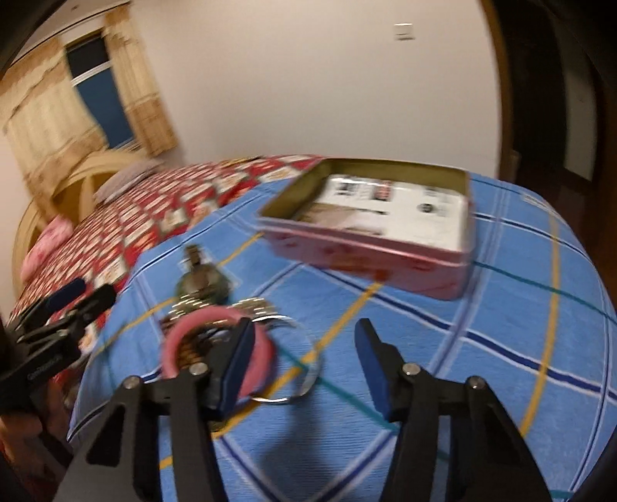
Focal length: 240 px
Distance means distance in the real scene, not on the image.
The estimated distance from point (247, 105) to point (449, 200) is 188.1 centimetres.
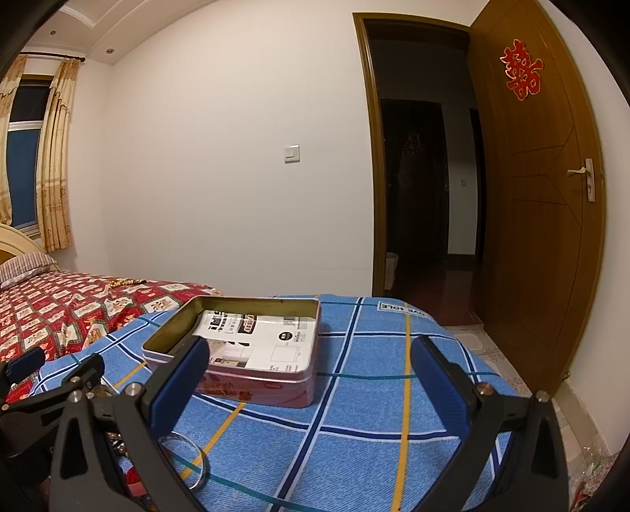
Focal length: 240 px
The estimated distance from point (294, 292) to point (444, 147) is 252.0 centimetres.
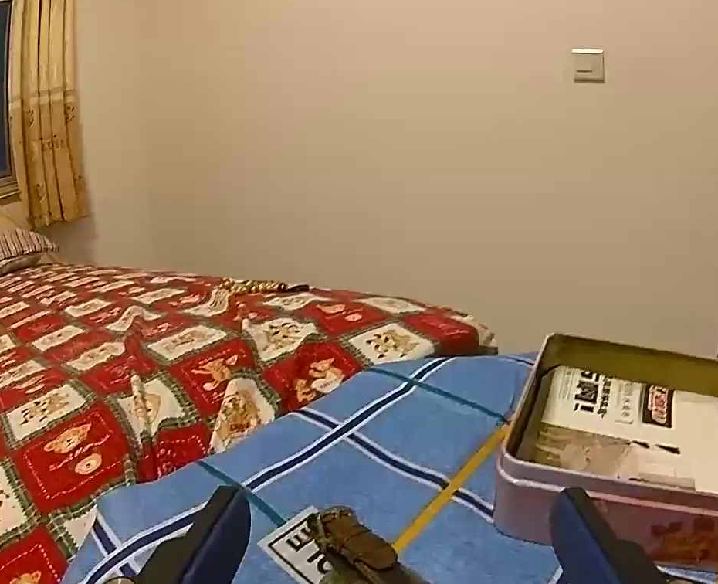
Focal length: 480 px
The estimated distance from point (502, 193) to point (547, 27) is 52.9 centimetres.
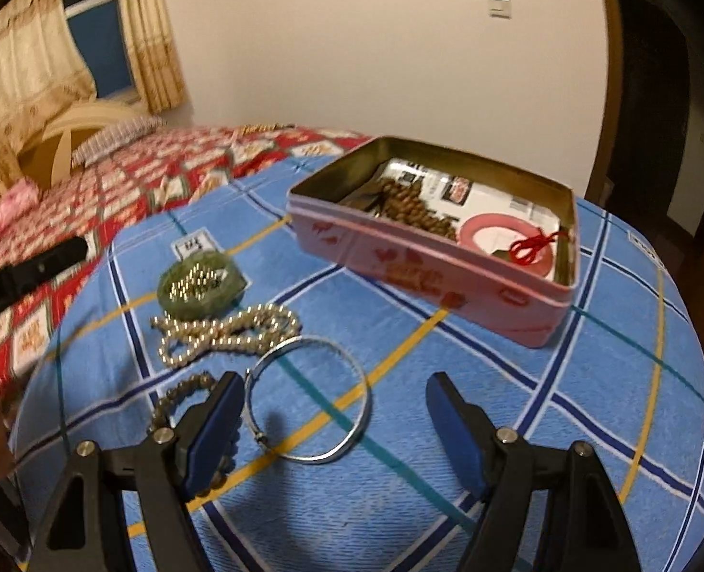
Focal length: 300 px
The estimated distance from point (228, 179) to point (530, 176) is 37.3 centimetres.
